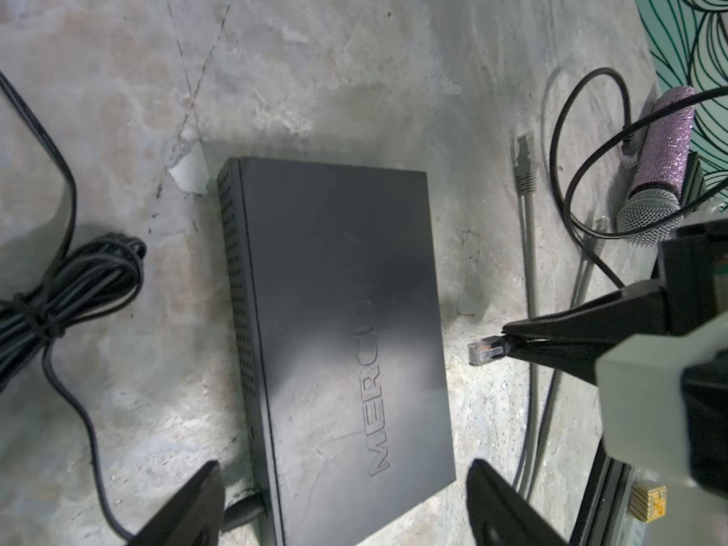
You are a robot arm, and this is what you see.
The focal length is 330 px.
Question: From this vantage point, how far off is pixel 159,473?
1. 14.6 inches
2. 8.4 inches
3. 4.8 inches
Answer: 3

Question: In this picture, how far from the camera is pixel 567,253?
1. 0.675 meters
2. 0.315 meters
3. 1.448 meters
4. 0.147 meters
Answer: 2

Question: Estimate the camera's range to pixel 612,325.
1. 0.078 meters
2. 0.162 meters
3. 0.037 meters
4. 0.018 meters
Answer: 2

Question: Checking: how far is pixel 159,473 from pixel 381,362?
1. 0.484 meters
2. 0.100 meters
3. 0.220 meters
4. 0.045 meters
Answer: 2

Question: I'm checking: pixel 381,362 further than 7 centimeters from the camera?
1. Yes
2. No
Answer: 1

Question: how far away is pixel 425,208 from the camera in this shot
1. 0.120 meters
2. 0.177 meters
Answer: 2

